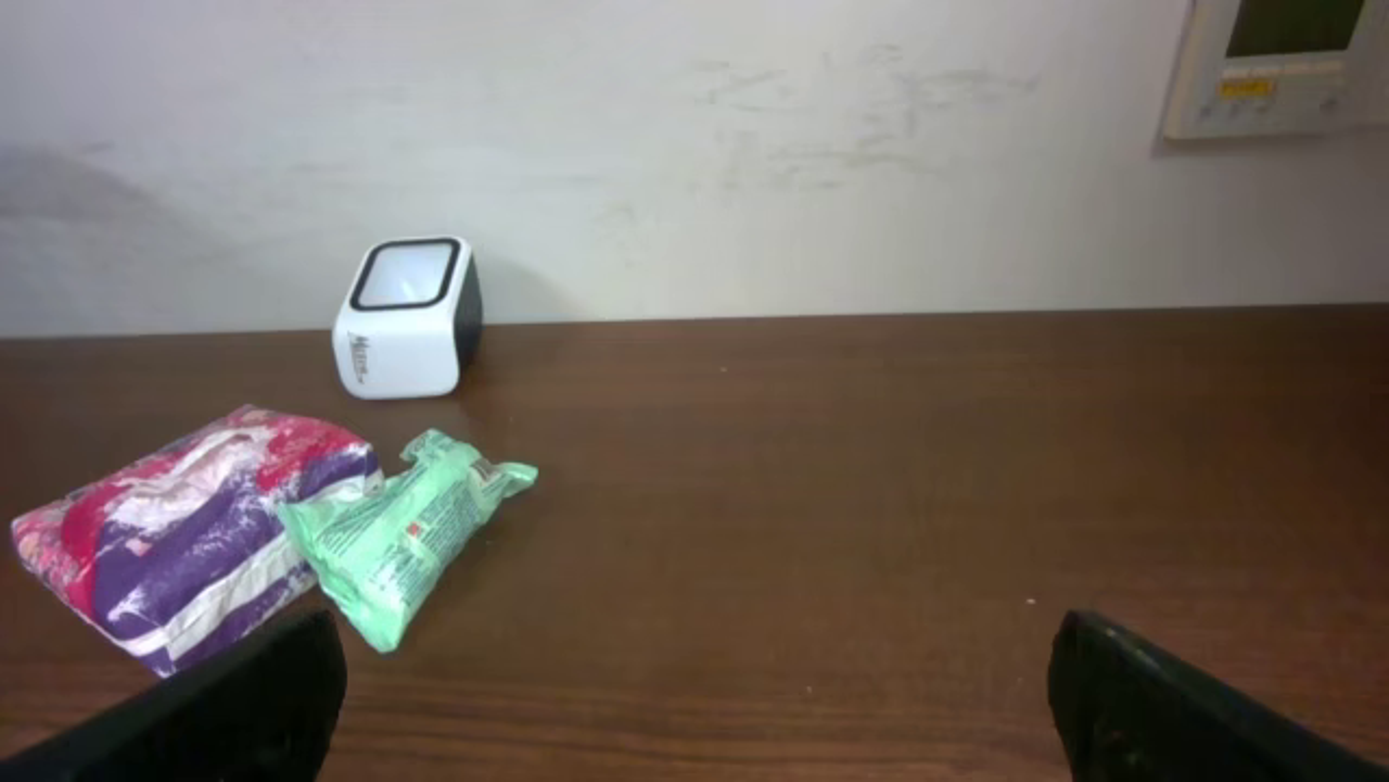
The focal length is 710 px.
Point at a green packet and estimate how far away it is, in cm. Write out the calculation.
Pixel: (378, 539)
Edges: (325, 592), (452, 440)
Span in pixels = sqrt((452 - 325)**2 + (592 - 440)**2) = 198 px
Physical span ~ 9.5 cm
Depth = focal length * physical span / span in pixels = 710 * 9.5 / 198 = 34.1 cm
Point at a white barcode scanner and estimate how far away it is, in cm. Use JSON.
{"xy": [406, 329], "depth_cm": 50.7}
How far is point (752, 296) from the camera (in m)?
0.630
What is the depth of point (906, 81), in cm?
53.4
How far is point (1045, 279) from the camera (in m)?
0.606
